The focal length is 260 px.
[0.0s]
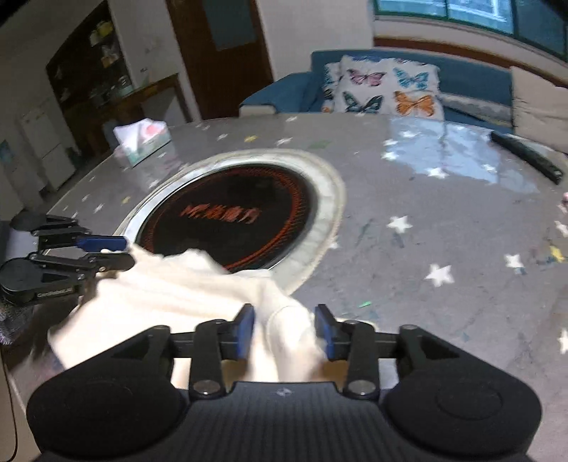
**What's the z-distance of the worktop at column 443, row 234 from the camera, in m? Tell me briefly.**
Roughly 0.218m.

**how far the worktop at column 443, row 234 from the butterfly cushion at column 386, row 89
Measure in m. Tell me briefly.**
Approximately 1.289m.

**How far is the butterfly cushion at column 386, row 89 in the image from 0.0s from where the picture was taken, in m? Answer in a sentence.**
The camera is 1.137m from the butterfly cushion at column 386, row 89 in the image from 0.0s.

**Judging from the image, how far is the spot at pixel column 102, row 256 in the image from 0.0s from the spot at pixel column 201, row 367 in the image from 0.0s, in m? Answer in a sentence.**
My estimate is 0.217m.

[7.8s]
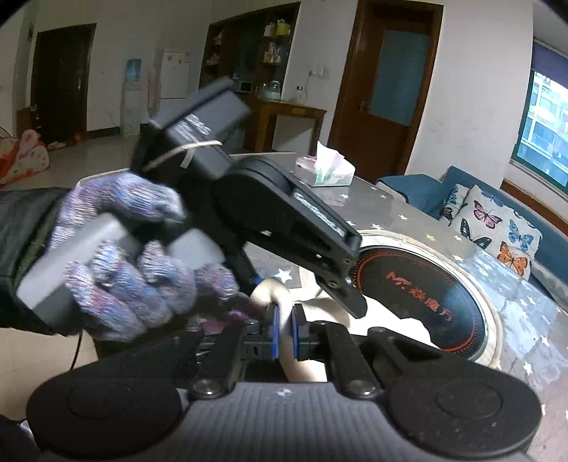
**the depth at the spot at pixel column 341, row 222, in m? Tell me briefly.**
Roughly 0.147m from the viewpoint.

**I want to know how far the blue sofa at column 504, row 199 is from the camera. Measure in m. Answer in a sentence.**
It's roughly 1.258m from the lens.

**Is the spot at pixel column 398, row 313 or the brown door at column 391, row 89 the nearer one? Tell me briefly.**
the spot at pixel column 398, row 313

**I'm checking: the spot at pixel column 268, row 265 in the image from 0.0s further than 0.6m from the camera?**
No.

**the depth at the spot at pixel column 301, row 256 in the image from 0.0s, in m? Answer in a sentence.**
It's about 0.237m away.

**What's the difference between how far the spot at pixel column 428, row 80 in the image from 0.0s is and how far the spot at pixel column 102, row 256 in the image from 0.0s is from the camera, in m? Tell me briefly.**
About 0.864m.

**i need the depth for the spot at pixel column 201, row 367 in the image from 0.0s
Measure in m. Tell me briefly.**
Looks like 0.063m.

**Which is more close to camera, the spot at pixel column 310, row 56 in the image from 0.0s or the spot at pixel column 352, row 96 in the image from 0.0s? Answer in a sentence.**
That would be the spot at pixel column 352, row 96 in the image from 0.0s.

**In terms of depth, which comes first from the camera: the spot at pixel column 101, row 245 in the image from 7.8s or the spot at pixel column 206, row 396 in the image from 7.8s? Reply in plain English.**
The spot at pixel column 206, row 396 in the image from 7.8s.

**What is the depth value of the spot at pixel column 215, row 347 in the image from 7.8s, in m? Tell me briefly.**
Approximately 0.076m.

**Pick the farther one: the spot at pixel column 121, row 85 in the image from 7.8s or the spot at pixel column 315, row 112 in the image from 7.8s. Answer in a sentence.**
The farther one is the spot at pixel column 121, row 85 in the image from 7.8s.

